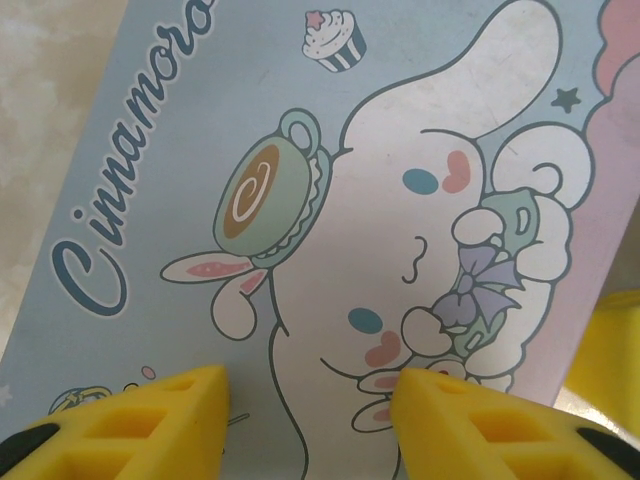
To center the light-blue cartoon-printed tin at pixel (323, 197) on the tool axis, the gripper moves 0.1 inches right and 1.7 inches up.
Projected onto the approach axis, the distance from the fingertips to the light-blue cartoon-printed tin at pixel (323, 197) comes to 0.6 inches.
